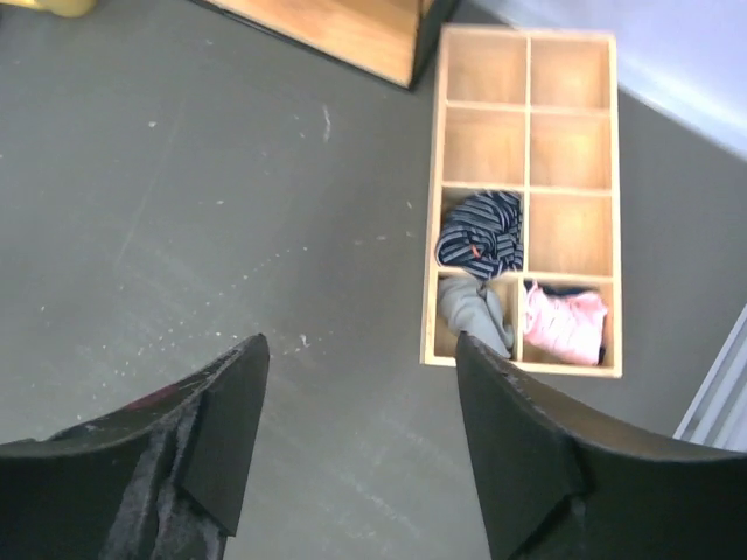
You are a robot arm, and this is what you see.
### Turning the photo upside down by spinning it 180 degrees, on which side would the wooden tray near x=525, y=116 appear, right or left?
left

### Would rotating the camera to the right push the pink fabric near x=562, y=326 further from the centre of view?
no

